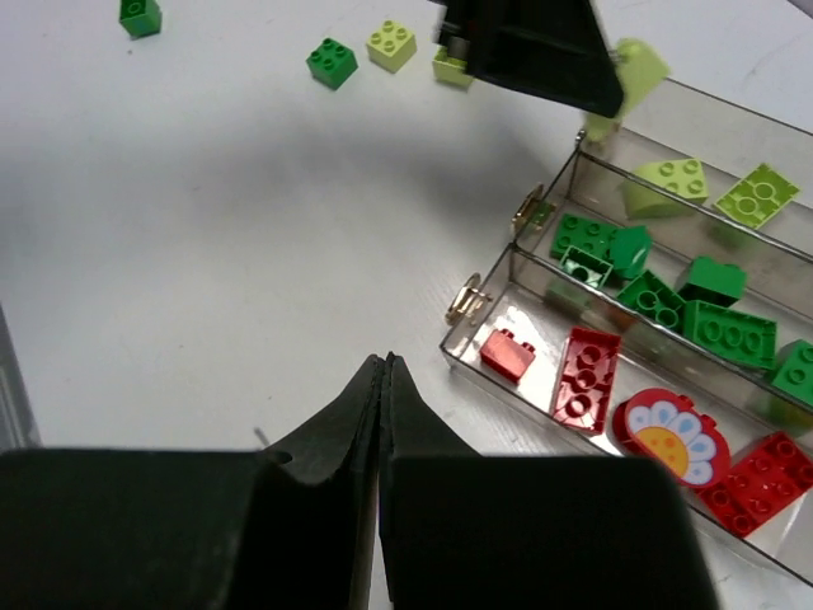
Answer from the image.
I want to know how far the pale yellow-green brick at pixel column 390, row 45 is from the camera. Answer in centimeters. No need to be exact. about 43 cm
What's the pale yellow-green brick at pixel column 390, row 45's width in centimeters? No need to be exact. about 4 cm
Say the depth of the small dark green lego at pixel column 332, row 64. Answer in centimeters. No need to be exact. about 43 cm
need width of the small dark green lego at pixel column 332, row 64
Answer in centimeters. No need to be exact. about 4 cm
